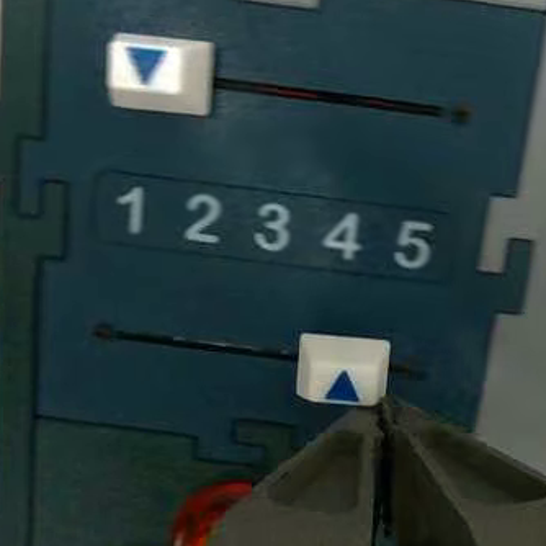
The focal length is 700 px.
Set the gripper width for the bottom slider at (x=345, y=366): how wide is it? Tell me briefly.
Somewhere near 0.018 metres.
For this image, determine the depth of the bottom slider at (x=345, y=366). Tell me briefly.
That's 0.139 metres.
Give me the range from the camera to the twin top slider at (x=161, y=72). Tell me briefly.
0.127 metres.
